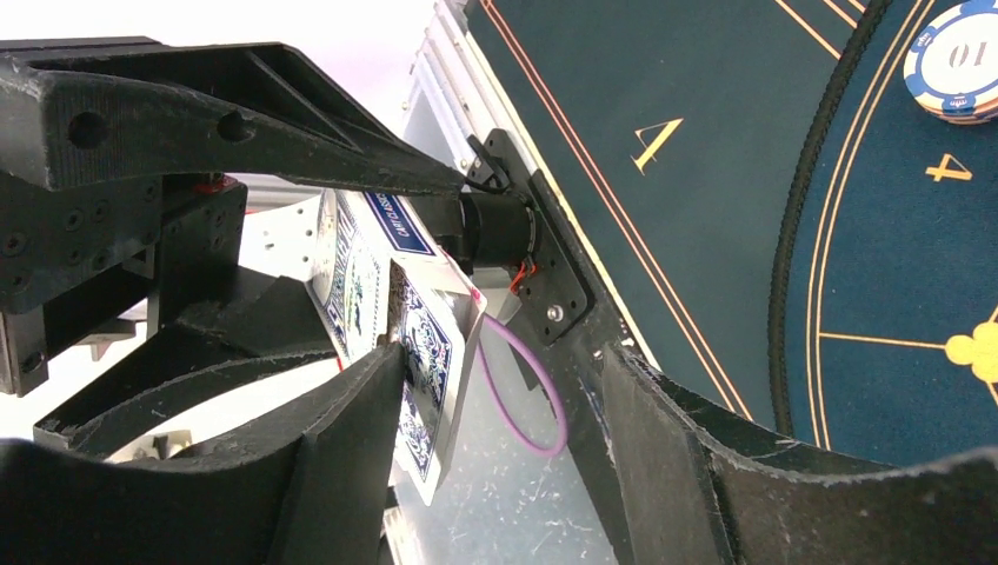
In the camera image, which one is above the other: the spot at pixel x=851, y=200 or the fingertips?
The spot at pixel x=851, y=200.
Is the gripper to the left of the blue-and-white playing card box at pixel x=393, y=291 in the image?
Nope.
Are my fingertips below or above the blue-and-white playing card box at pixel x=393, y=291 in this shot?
Below.
